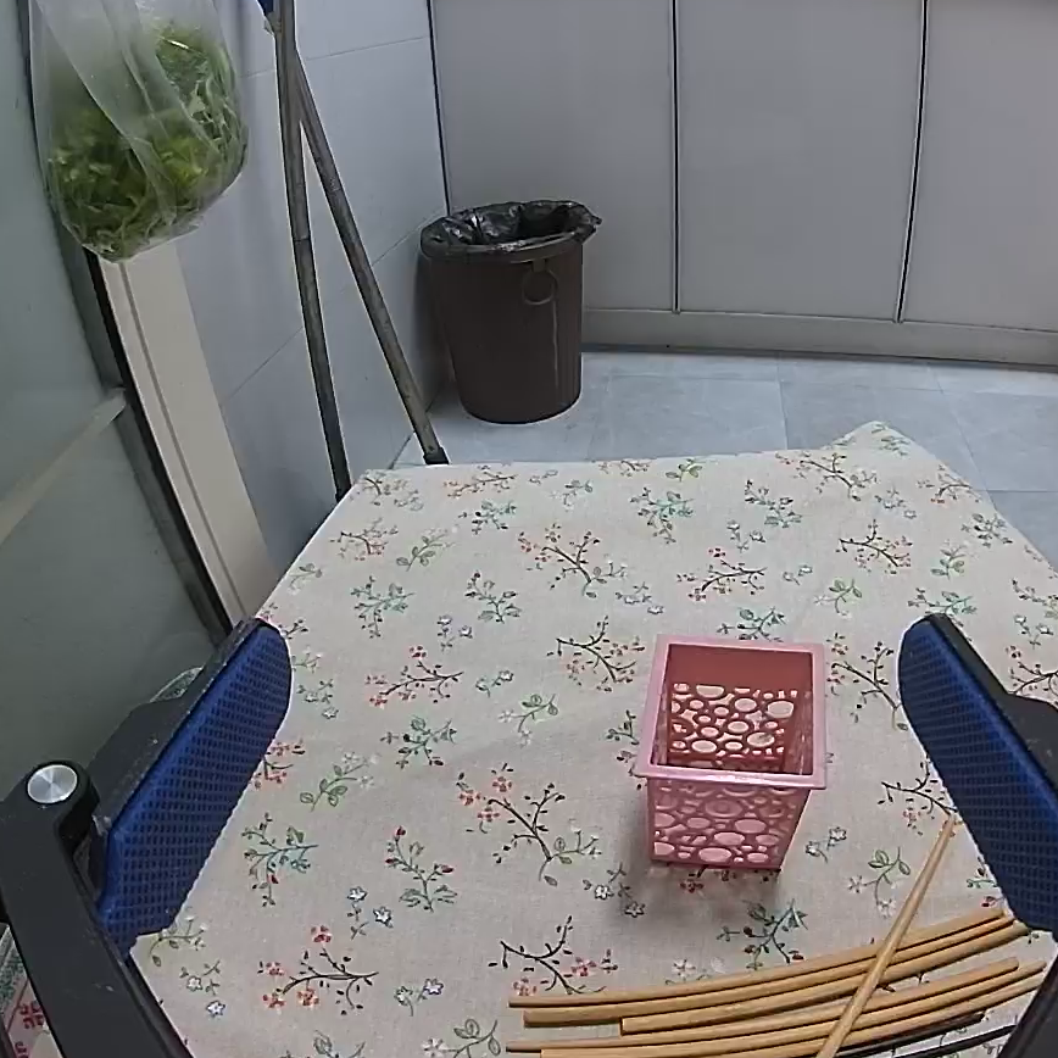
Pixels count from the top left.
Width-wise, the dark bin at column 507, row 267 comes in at 22.2 cm.
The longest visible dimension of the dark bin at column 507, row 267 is 36.3 cm.
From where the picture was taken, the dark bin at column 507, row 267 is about 104.1 cm away.
